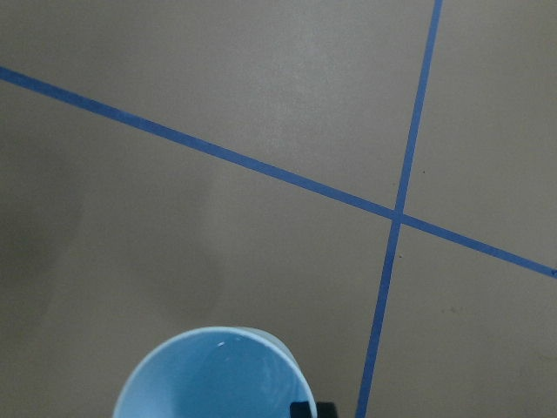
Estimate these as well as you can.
- Depth estimate for the surface at [178, 17], please. Use centimeters. Roughly is fine.
= 36
- Guess how far the surface at [146, 166] is from the lens. Use centimeters. Roughly is fine.
= 33
- i need the depth for the surface at [97, 310]
Use centimeters. Roughly is fine.
= 30
- How far is the surface at [146, 166] located from the surface at [97, 310]? Use centimeters. Roughly is fine.
= 12
- Looking at this photo, what's the depth of the surface at [224, 185]? Use centimeters. Roughly is fine.
= 34
